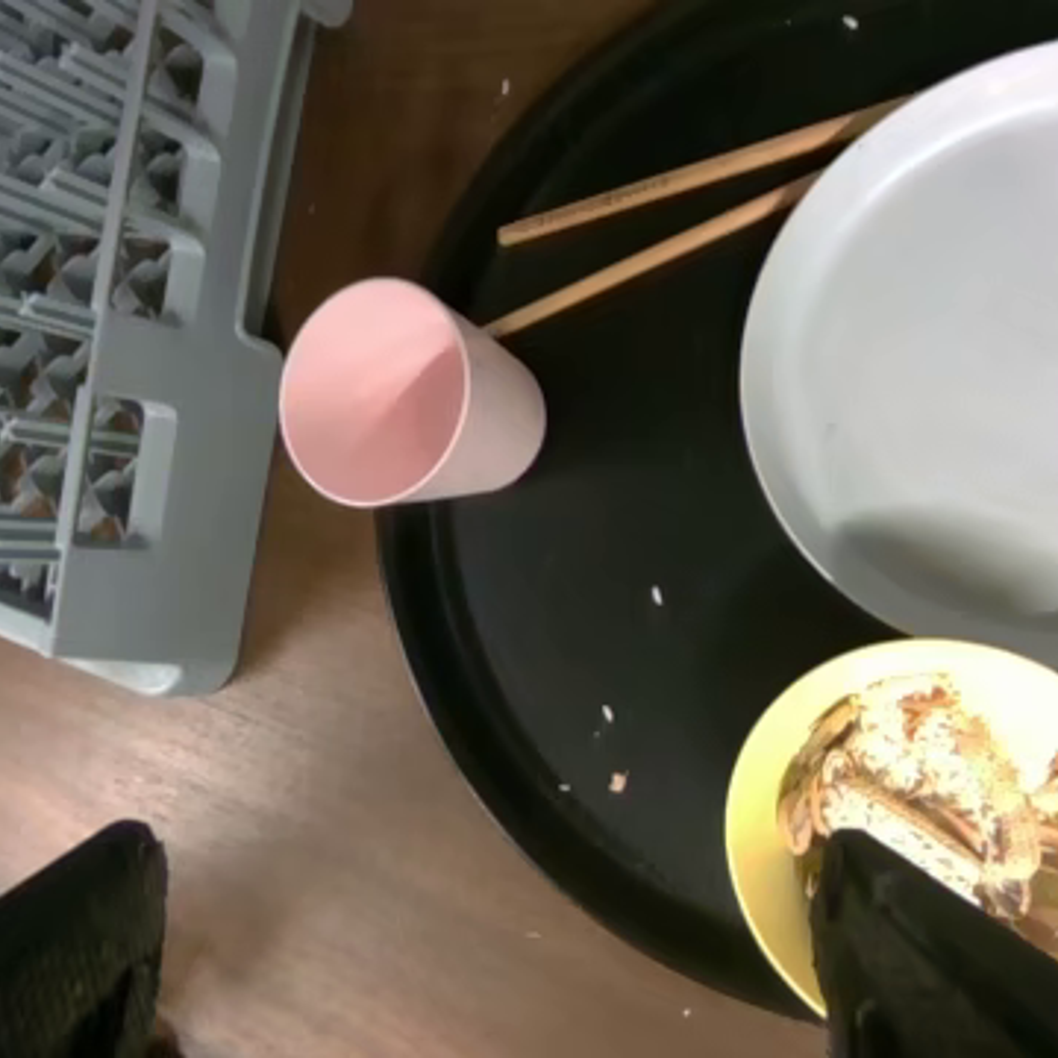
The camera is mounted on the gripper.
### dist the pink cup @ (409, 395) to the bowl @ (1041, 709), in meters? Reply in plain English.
A string stretched from the pink cup @ (409, 395) to the bowl @ (1041, 709) would measure 0.233 m.

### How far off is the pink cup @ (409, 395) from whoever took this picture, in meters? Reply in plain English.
Relative to the camera, the pink cup @ (409, 395) sits at a depth of 0.362 m.

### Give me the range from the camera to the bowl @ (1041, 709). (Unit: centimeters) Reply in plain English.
Looking through the camera, the bowl @ (1041, 709) is about 27.6 cm away.

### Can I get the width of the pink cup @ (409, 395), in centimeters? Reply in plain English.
The pink cup @ (409, 395) measures 9.0 cm across.

